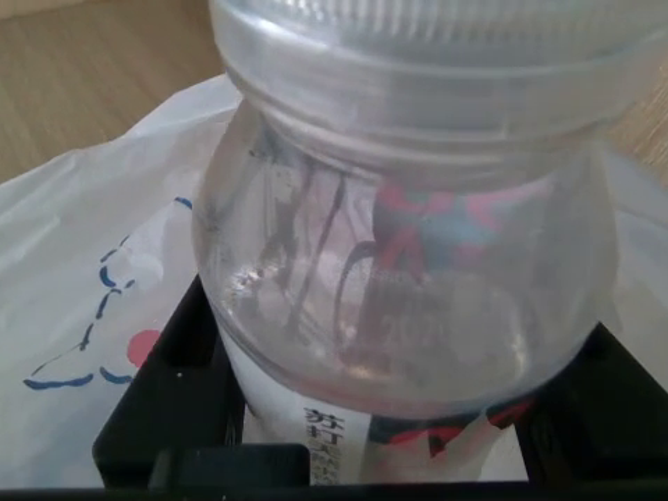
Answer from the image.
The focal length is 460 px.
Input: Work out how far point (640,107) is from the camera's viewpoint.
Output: The camera is separated from point (640,107) by 28.2 centimetres.
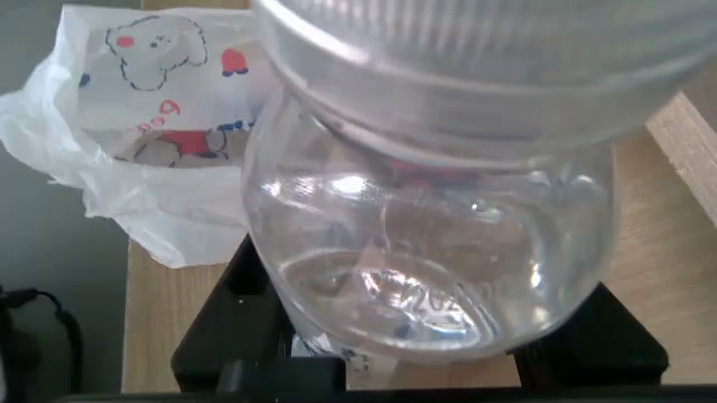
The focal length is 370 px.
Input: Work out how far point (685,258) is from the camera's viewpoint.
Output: The camera is separated from point (685,258) by 35.1 centimetres.
